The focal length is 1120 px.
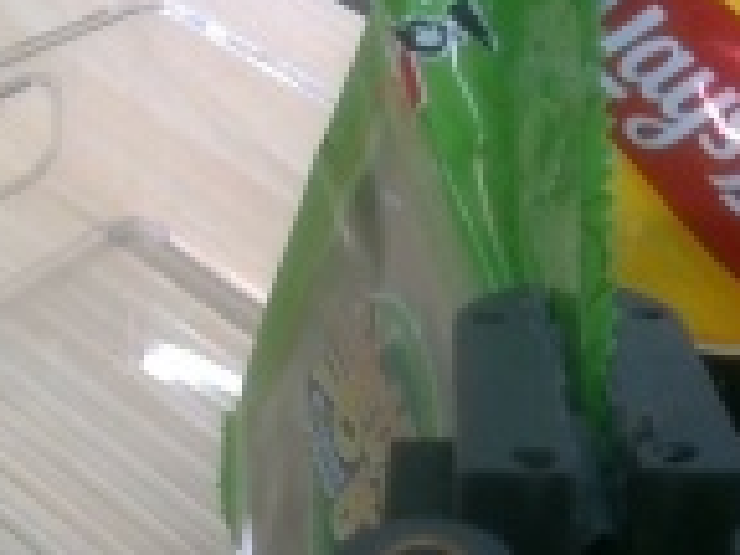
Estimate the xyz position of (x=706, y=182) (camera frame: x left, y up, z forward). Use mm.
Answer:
(-46, 13, 149)

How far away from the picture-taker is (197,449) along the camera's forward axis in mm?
294

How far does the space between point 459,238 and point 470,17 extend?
0.027m

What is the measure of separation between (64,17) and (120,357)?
166mm

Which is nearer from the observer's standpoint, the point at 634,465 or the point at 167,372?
the point at 634,465

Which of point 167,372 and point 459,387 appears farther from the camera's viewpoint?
point 167,372

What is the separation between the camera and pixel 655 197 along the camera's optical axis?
0.152 m

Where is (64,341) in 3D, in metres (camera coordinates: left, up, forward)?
(0.082, -0.018, 0.312)

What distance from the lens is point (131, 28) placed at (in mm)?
291

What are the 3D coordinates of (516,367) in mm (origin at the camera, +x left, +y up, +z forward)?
(-12, -7, 91)

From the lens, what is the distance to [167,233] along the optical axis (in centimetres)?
35.0

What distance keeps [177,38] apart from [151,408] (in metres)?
0.098

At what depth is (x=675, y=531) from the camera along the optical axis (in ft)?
0.246

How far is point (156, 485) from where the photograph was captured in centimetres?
28.4

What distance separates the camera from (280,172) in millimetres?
384

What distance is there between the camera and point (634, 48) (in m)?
0.158

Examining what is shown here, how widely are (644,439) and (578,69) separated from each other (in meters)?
0.036

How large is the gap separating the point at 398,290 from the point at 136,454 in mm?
154

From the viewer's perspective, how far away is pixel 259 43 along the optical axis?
1.445 ft

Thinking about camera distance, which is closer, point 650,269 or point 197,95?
point 650,269

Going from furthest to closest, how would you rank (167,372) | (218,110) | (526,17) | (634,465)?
(218,110) → (167,372) → (526,17) → (634,465)

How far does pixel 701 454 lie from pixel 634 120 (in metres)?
0.086

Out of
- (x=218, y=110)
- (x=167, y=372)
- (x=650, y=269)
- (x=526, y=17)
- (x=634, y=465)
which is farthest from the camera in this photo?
(x=218, y=110)
